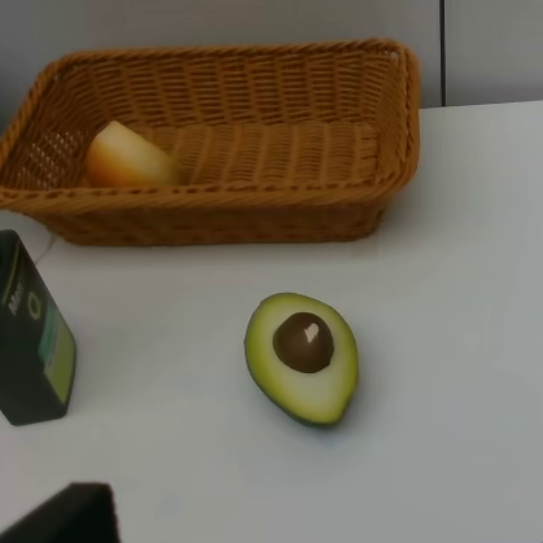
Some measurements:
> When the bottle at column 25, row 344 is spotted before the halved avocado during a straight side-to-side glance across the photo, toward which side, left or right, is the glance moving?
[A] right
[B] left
A
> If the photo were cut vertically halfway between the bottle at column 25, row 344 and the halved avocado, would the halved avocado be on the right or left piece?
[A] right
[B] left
A
